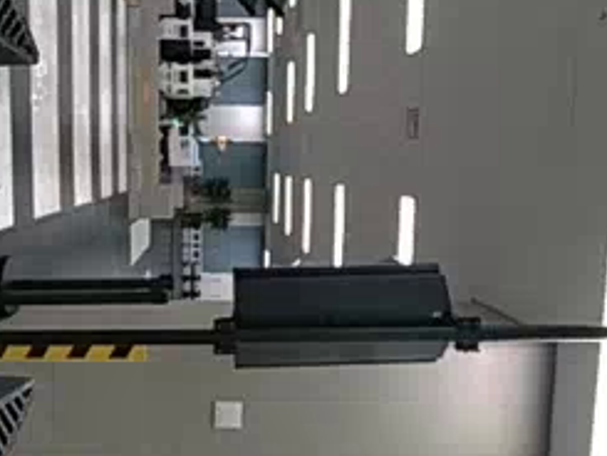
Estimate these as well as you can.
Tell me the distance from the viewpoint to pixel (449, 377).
About 8.7 ft from the camera.
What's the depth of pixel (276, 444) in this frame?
About 8.3 ft from the camera.
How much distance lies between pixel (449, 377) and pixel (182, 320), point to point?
It comes to 4.4 ft.
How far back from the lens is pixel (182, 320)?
I'd say 9.1 ft.
